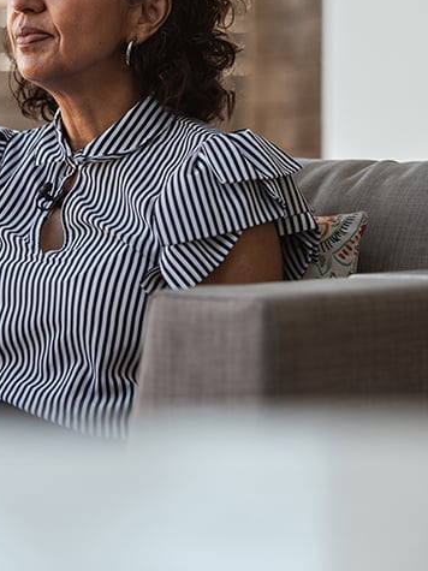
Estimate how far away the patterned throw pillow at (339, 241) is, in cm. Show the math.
Endpoints: (343, 213), (329, 278)
Actual size ≈ 8.6 cm
Apparent size = √((343 − 329)² + (278 − 213)²) = 66 px
Focal length ≈ 1380 px
Distance from the camera = focal length × actual size / apparent size = 1380 × 8.6 / 66 = 179.8 cm
